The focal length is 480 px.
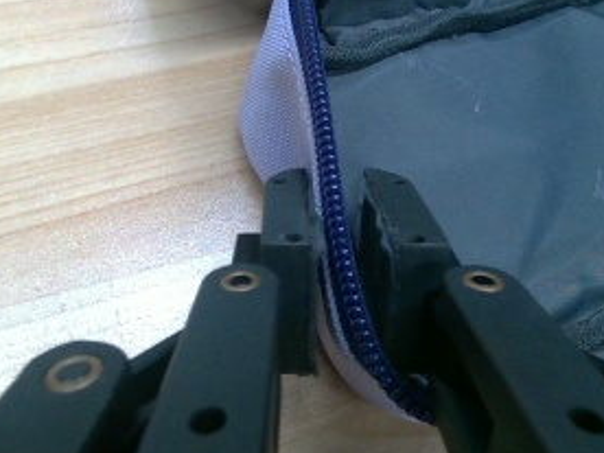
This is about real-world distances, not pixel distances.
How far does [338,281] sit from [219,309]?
0.077ft

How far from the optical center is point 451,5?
13.9 centimetres

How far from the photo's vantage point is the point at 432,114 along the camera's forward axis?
0.12 meters

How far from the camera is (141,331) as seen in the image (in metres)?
0.10

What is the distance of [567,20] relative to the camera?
0.15 meters

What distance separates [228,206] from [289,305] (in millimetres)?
48

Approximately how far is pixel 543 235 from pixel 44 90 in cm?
13.0

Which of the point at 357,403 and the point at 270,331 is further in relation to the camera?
the point at 357,403

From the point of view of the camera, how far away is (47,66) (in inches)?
4.88

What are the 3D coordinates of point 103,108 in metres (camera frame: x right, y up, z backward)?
(-0.051, 0.031, -0.122)

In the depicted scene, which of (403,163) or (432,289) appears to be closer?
(432,289)

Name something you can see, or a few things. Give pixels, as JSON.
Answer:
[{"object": "blue zipper", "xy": [329, 217]}]

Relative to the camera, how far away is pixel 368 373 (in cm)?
8.0

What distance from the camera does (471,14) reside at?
0.14m

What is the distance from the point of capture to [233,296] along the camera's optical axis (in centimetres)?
6.8

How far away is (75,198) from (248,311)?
68 millimetres

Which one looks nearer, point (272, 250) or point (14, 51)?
point (272, 250)

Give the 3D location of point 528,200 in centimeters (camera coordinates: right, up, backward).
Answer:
(5.6, 0.6, -11.6)
